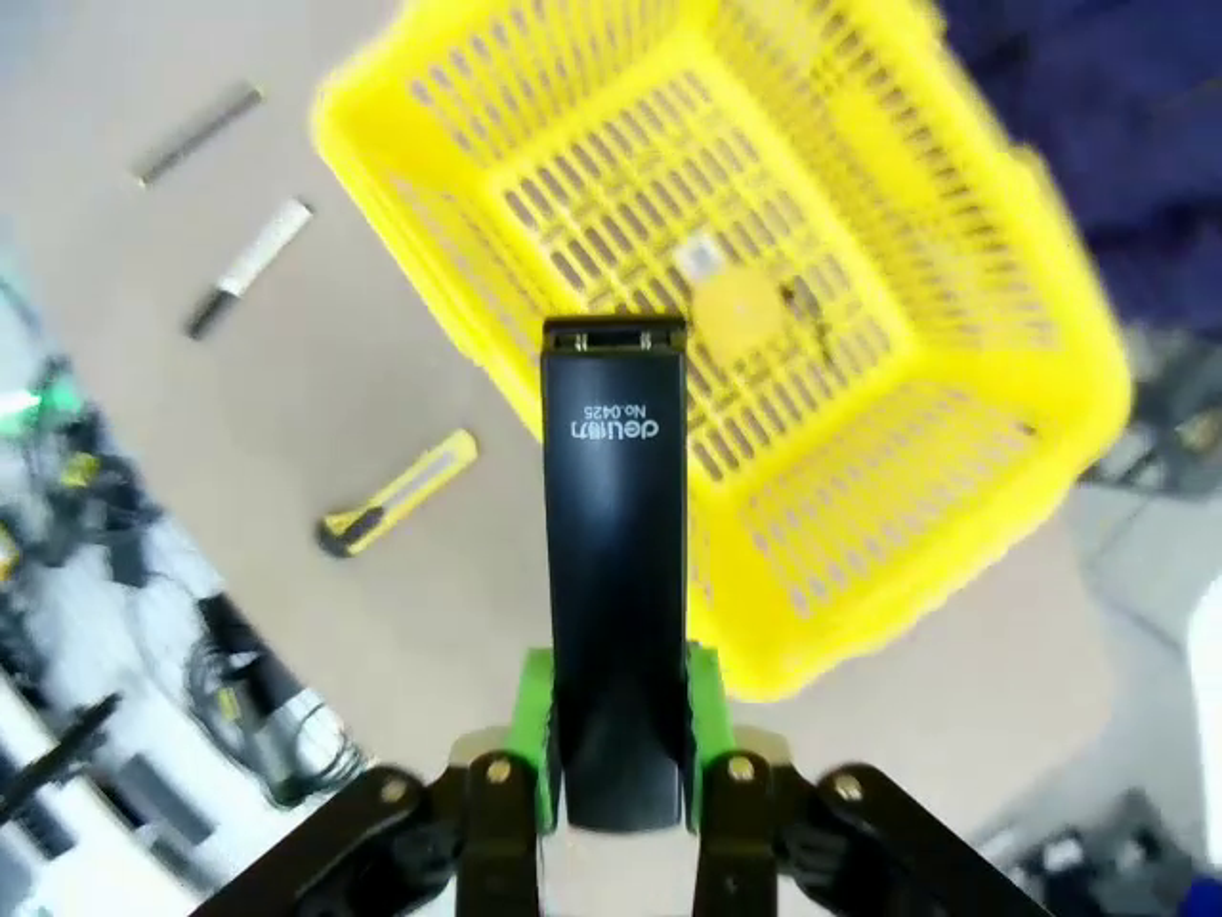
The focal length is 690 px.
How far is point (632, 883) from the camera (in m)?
0.58
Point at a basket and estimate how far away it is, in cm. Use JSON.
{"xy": [915, 404], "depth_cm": 41.7}
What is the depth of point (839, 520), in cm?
37.9
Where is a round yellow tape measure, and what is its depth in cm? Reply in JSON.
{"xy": [736, 318], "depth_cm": 43.8}
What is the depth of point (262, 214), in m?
0.45
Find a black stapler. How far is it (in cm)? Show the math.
Location: (615, 553)
Edges: (550, 576), (685, 572)
Span in the image = sqrt((685 - 550)^2 + (576 - 572)^2) = 135 px
True span ≈ 2.4 cm
Distance from the camera = focal length * true span / span in the image = 690 * 2.4 / 135 = 12.3 cm
